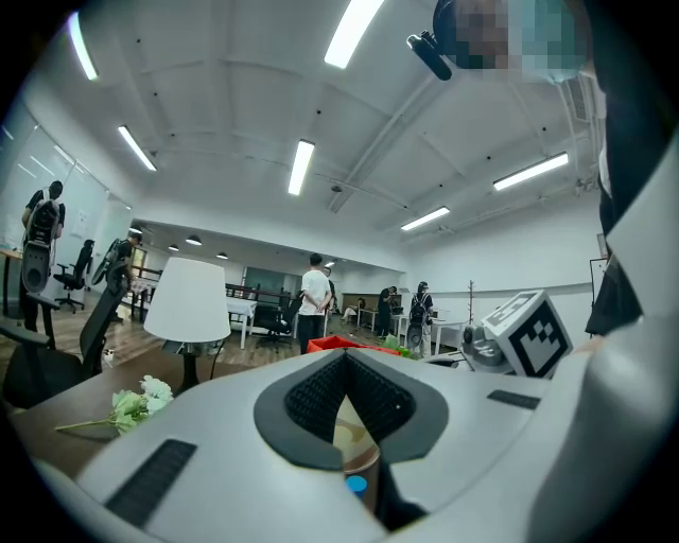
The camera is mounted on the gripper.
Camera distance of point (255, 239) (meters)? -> 3.512 m
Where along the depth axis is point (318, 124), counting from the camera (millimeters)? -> 2008 mm
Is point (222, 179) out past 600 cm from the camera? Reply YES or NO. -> NO
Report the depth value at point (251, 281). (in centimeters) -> 468.6 cm
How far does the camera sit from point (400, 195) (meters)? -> 3.412 m
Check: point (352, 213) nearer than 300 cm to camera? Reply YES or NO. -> NO
